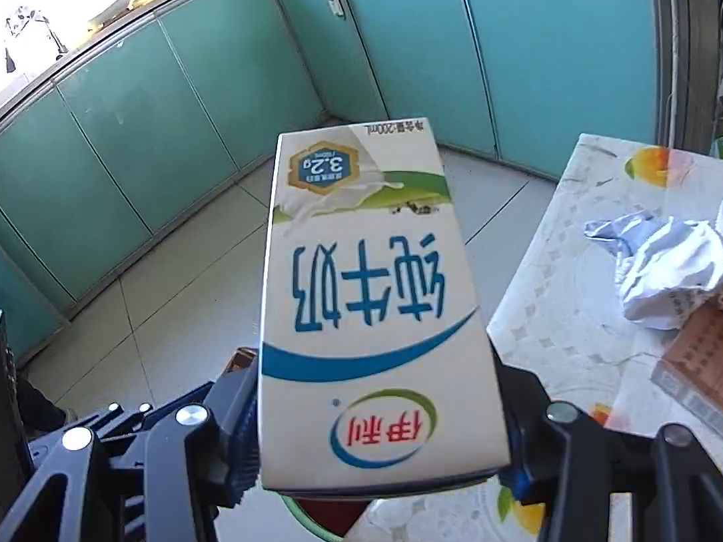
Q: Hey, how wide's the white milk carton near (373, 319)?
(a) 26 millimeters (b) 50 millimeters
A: b
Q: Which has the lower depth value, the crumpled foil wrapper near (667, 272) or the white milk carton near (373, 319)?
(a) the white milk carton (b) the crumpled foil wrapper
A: a
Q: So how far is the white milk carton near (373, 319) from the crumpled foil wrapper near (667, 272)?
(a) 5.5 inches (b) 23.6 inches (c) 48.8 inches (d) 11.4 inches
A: a
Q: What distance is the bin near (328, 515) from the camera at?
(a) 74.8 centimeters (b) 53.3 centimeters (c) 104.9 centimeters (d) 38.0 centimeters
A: d
